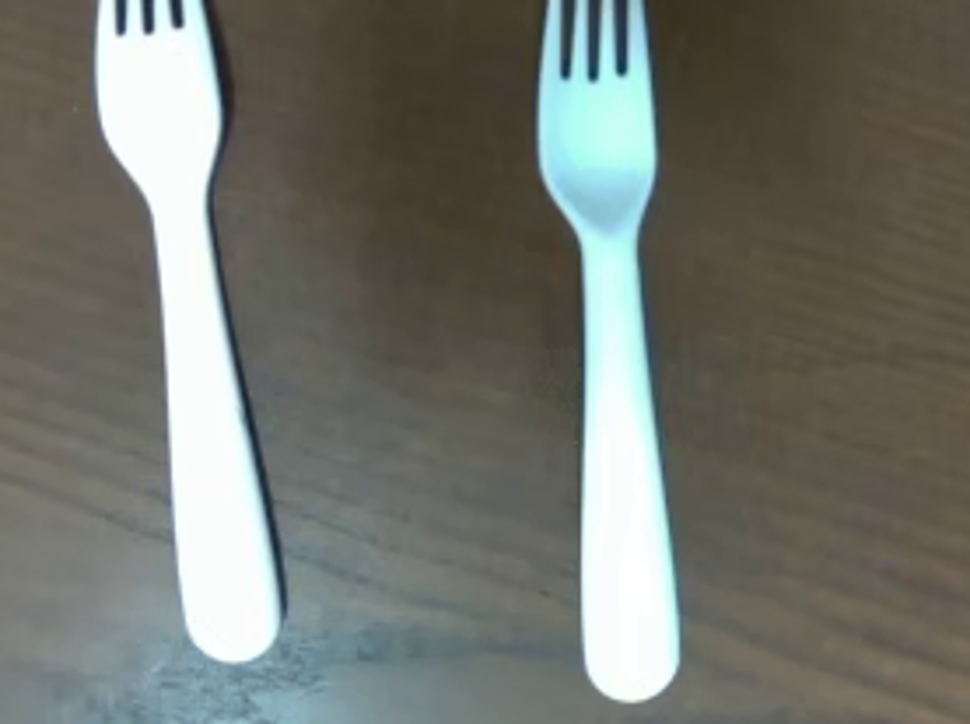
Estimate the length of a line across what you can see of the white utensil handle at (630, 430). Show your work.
Physical span ≈ 10.3 cm
Endpoints: (630, 250), (630, 701)
Apparent span = 701 - 250 = 451 px
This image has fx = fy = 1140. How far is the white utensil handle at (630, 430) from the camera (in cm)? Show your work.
Distance from the camera = focal length × physical span / apparent span = 1140 × 10.3 / 451 = 26.0 cm
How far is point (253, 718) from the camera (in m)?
0.267
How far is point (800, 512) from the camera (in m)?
0.261
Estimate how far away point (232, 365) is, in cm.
25.5
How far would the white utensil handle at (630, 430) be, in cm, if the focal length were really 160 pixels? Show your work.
Distance from the camera = focal length × physical span / apparent span = 160 × 10.3 / 451 = 3.7 cm
